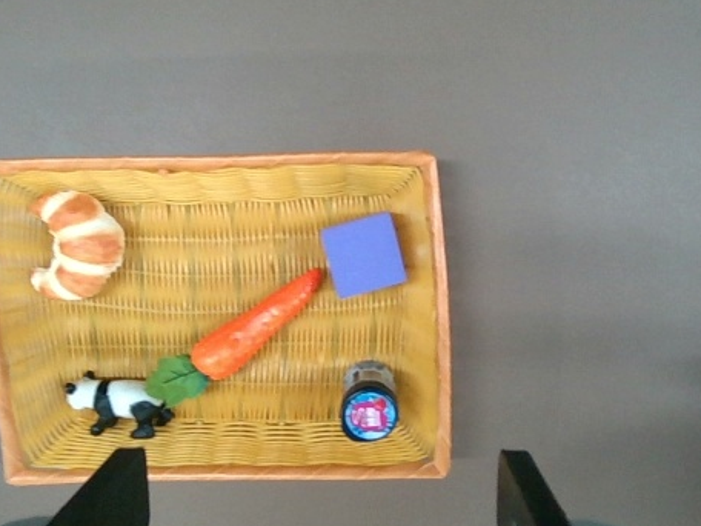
Operator: How far away from the viewer does the purple square block sit? Measure in centimeters. Answer in JSON.
Robot: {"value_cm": 50.1}
Operator: Less than 110 cm between the lens and pixel (259, 111)? Answer in JSON.
Robot: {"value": true}
Operator: How long would a straight line from the golden-brown croissant at (77, 243) to pixel (275, 525) be? Measure in centimeters. Answer in JSON.
Robot: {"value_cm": 33.1}
Operator: Point to the tray, then give the depth in centimeters. Answer in JSON.
Robot: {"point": [209, 199], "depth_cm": 54.6}
Operator: Tell me how far into the scene pixel (162, 277) sits, measured from the camera. Measure in centimeters. Answer in JSON.
Robot: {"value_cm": 56.6}
